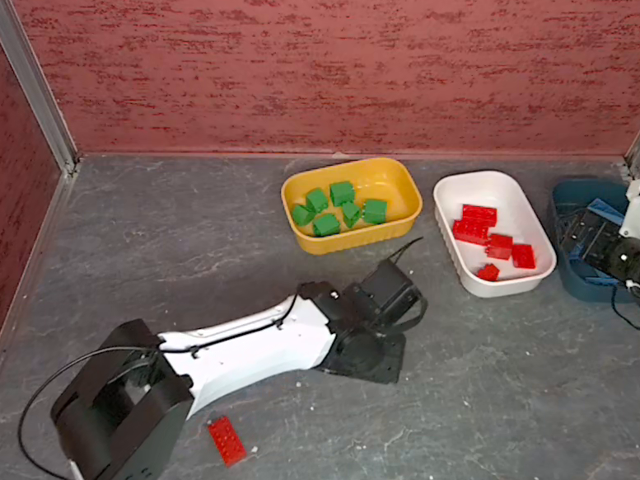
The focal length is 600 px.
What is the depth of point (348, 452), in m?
0.865
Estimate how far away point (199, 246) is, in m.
1.107
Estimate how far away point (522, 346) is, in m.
0.977
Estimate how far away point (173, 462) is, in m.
0.857
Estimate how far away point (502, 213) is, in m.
1.153
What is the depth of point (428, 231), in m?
1.120
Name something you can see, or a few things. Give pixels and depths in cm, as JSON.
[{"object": "red lego brick long", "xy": [231, 448], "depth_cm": 85.3}]
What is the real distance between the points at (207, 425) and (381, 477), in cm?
26.4
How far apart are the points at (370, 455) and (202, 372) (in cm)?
46.1
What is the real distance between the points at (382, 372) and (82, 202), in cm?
71.6
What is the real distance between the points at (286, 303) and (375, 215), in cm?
55.3
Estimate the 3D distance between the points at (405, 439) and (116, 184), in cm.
74.0
